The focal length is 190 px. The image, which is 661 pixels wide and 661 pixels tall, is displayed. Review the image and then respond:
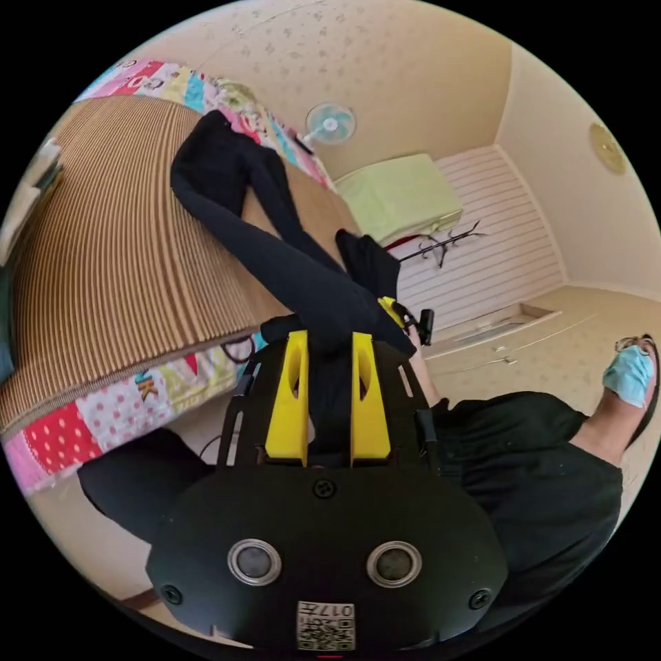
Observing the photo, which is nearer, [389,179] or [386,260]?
[386,260]

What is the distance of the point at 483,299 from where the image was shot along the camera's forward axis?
6.702 ft

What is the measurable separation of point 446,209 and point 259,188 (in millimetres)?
2092

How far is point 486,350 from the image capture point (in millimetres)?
1326

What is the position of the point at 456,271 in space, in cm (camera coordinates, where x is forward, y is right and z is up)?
(209.0, 156.1, 83.6)

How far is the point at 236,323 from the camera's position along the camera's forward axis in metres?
0.298

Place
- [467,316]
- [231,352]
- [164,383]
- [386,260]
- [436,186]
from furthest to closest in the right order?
1. [467,316]
2. [436,186]
3. [386,260]
4. [231,352]
5. [164,383]

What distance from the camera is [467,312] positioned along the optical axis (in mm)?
2195

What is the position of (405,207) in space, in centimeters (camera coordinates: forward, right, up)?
(173.4, 77.2, 139.5)

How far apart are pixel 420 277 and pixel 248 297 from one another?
2.458 m

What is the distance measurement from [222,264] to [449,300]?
8.627 ft

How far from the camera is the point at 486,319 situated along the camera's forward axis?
2067 millimetres

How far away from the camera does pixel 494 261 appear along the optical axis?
5.980 ft

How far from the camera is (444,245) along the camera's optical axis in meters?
1.942

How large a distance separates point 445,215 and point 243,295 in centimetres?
227.4

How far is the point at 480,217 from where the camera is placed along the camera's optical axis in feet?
5.583

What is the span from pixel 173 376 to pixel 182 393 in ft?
0.099

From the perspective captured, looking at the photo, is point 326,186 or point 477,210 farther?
point 477,210

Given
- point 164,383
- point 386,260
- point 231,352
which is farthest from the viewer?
point 386,260

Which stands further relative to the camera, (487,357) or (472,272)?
(472,272)

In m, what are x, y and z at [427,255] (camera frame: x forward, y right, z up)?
(2.116, 1.159, 1.010)

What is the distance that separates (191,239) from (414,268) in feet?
8.273

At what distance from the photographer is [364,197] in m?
1.805
